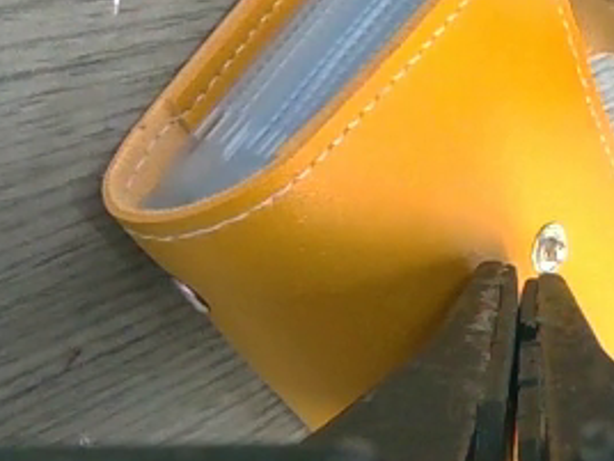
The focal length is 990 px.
> what depth is the spot at pixel 21,322 at
Roughly is fine. Don't use digits.
one hundred twenty-five millimetres
> Work out how far the spot at pixel 317,106 is from the camera's viewpoint. Roughly is fine. Don't use digits.
one hundred twenty-four millimetres
> What is the true 3D distance from the spot at pixel 227,63 to the spot at pixel 317,106? Roughly is fine. Don't use digits.
eighteen millimetres
> camera to the spot at pixel 447,157 distance pls
Roughly is fine. Don't use digits.
one hundred thirty millimetres
> ok so the spot at pixel 473,86 and the spot at pixel 562,184, which one is further away from the camera in this shot
the spot at pixel 562,184
> I need to know if the spot at pixel 404,336 is closer than 60 millimetres to the camera. Yes or no?
no
> How far do you reckon the spot at pixel 447,157 is from the spot at pixel 473,86? Roughly is fine. Don't use digits.
ten millimetres
